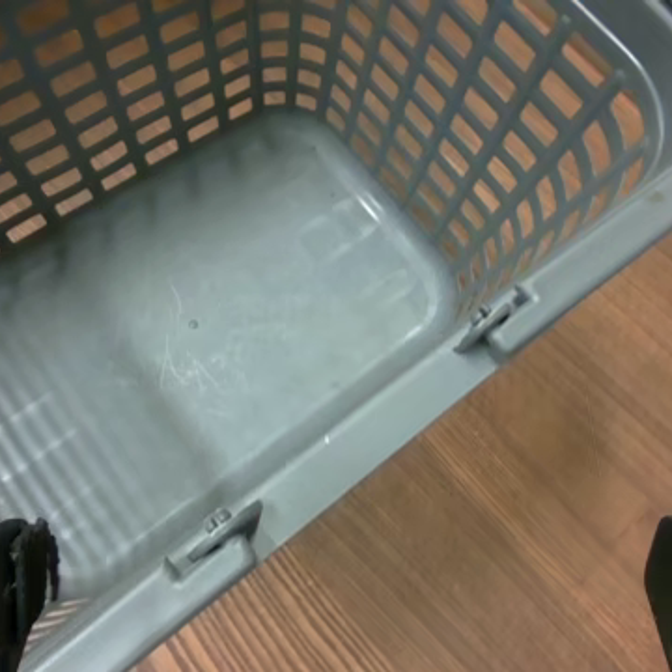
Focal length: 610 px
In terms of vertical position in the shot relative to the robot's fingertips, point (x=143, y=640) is further down.
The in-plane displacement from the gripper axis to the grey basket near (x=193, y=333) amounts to 10.8 centimetres left and 11.5 centimetres down.
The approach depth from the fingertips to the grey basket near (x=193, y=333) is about 31.7 centimetres.
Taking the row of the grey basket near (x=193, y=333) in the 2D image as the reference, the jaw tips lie below it.
